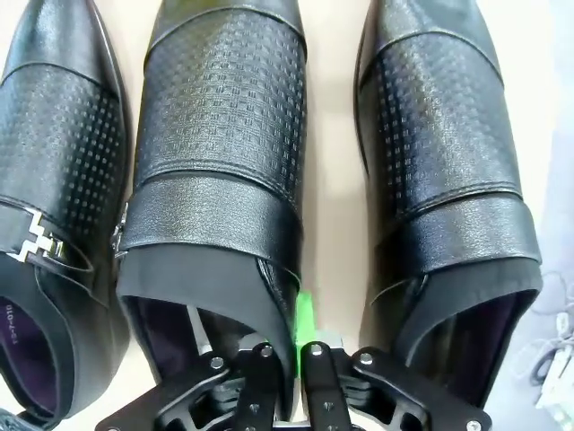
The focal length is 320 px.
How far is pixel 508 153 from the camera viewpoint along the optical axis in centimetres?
11.2

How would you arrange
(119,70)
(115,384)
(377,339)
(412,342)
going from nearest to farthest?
(412,342) < (377,339) < (119,70) < (115,384)

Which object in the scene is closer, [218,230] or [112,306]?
[218,230]

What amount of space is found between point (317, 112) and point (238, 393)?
142 millimetres

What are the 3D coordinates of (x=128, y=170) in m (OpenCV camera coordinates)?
(-0.096, -0.032, 0.181)

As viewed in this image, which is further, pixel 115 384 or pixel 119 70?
pixel 115 384

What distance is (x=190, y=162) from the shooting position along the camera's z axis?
9.7 centimetres

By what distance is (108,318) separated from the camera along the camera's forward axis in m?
0.170

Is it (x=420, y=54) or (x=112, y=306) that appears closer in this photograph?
(x=420, y=54)

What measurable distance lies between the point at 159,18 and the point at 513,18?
21.8 centimetres

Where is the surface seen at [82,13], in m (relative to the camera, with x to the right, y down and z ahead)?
(-0.114, -0.118, 0.129)

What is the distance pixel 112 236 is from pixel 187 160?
107mm

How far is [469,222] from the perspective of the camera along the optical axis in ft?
0.327

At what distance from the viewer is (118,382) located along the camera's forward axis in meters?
0.231

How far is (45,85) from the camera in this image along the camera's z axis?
121 mm

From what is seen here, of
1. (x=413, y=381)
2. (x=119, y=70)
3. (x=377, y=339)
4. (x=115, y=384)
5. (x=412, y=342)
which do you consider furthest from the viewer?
(x=115, y=384)

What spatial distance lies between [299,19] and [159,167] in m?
0.100

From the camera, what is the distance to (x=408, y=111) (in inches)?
4.87

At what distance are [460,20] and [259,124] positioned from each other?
0.117 meters

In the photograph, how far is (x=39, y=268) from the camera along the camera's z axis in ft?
0.379

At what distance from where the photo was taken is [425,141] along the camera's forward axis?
4.62 inches

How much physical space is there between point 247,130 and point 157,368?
0.312ft

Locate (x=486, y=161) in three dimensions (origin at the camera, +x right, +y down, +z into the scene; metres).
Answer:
(0.076, -0.023, 0.106)
